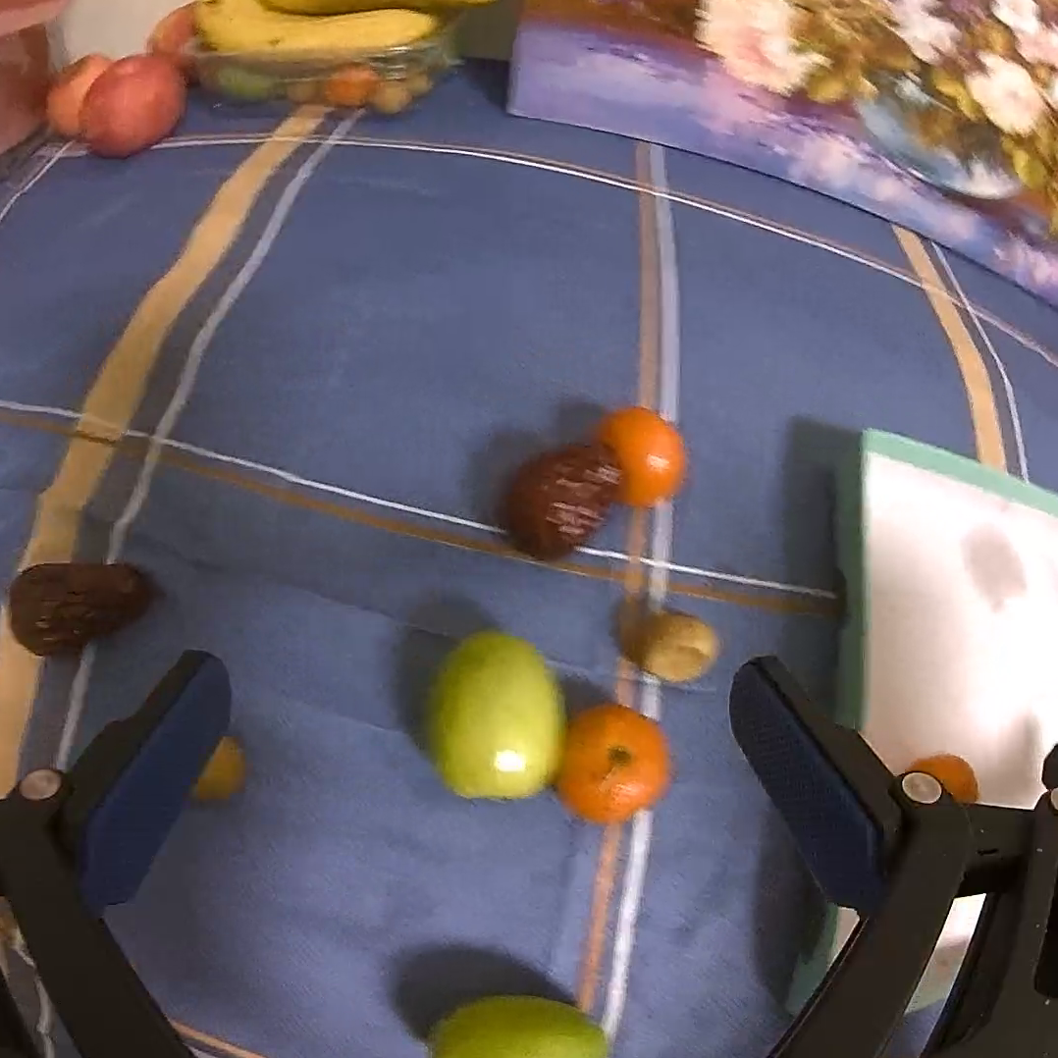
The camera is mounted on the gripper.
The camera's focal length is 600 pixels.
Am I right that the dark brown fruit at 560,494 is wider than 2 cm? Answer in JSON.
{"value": true}
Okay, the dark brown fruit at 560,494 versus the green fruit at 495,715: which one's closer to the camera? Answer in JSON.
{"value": "green fruit"}
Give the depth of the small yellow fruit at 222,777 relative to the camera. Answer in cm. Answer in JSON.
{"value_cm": 15.2}
